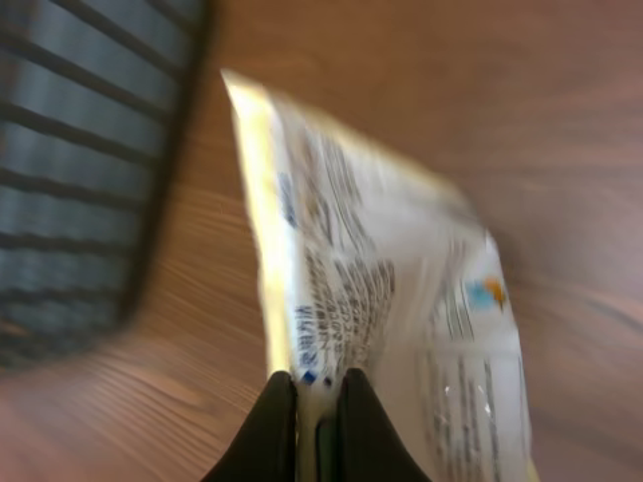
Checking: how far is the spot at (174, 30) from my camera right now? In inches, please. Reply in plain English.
The camera is separated from the spot at (174, 30) by 12.8 inches.
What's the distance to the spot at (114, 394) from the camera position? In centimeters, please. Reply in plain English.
From the viewpoint of this photo, the spot at (114, 394) is 39.2 centimeters away.
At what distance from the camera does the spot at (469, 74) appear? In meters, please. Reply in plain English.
The spot at (469, 74) has a depth from the camera of 0.282 meters.
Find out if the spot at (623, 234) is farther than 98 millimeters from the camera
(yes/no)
Yes
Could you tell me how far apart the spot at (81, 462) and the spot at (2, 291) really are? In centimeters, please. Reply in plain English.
The spot at (2, 291) lies at a distance from the spot at (81, 462) of about 23.3 centimeters.
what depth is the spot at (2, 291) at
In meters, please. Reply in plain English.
The spot at (2, 291) is at a depth of 0.257 meters.
